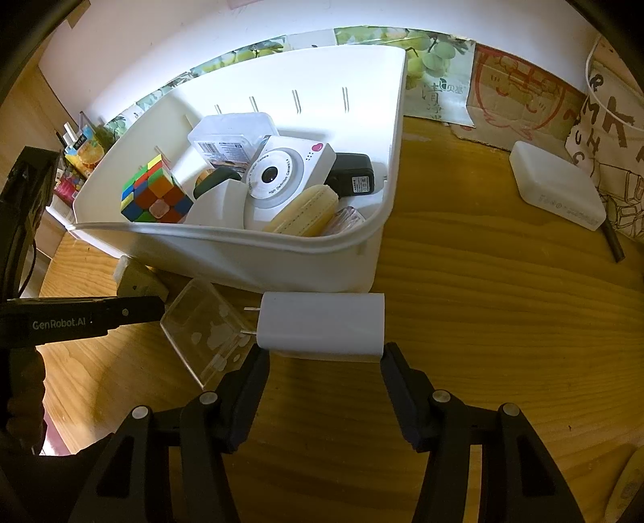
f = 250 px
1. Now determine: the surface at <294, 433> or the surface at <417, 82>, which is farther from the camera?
the surface at <417, 82>
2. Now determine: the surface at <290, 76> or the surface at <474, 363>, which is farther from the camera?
the surface at <290, 76>
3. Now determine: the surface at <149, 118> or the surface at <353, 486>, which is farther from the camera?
the surface at <149, 118>
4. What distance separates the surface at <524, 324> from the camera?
123mm
